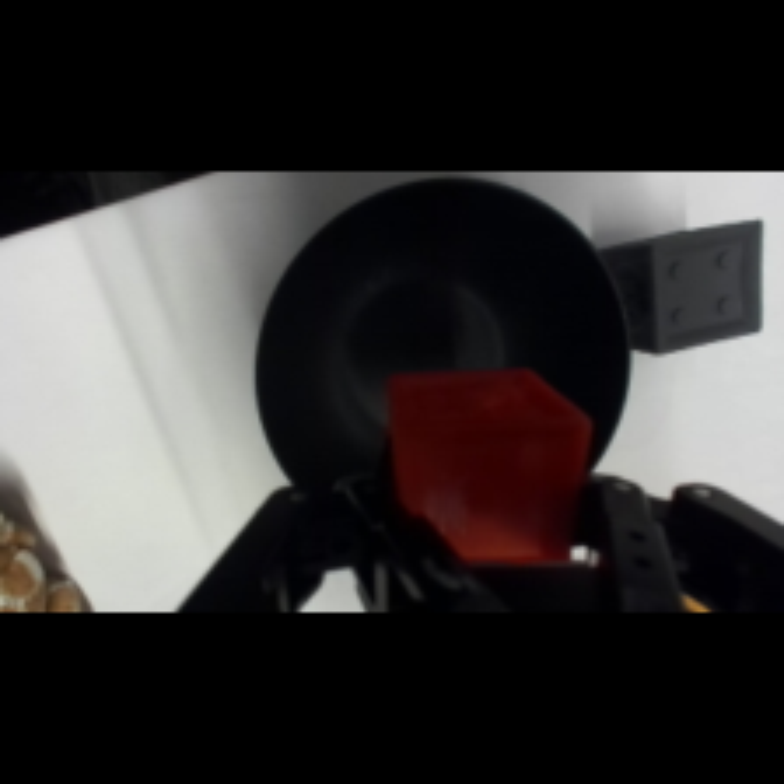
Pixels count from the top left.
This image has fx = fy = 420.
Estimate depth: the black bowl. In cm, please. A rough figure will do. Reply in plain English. The camera is 25 cm from the black bowl.
